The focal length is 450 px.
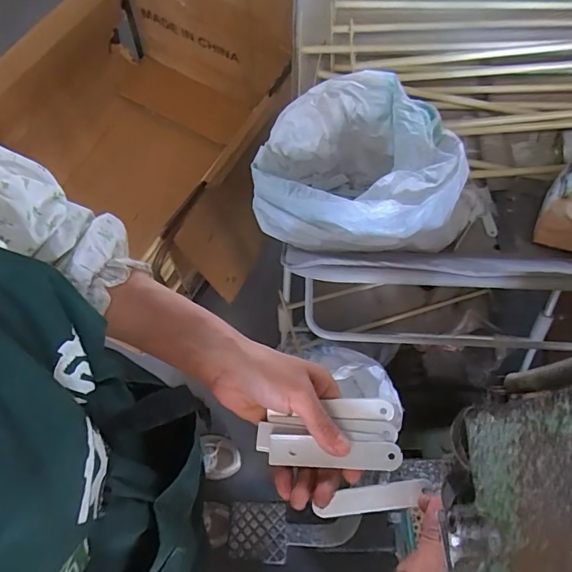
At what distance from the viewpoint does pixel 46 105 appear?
1.44m

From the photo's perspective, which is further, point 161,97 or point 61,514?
point 161,97

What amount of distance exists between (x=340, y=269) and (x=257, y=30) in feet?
3.30

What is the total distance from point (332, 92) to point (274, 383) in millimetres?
482

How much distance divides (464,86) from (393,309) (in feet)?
2.14

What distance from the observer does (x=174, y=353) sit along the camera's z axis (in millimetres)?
357

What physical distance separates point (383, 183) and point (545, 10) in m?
0.59

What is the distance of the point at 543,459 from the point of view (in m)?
0.12

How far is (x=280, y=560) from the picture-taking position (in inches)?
42.97

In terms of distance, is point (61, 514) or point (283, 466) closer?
point (61, 514)

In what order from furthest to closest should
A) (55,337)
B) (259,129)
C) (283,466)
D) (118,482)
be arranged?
(259,129)
(118,482)
(283,466)
(55,337)

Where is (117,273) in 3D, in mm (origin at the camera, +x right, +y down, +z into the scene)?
(-139, -10, 370)

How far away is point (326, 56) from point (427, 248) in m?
0.44

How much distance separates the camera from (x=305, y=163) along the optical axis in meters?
0.73

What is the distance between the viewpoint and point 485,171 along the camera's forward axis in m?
0.79

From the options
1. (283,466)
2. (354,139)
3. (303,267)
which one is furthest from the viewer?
(354,139)

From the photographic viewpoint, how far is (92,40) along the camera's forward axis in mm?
1479

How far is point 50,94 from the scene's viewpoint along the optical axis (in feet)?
4.71

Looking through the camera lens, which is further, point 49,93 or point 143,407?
point 49,93

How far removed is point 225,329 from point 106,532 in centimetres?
21.0

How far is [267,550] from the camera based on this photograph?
1.11 m

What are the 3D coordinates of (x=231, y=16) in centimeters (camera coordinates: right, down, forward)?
(-15.2, -75.7, 125.7)

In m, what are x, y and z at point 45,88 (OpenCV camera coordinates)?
(-0.768, -0.633, 1.436)
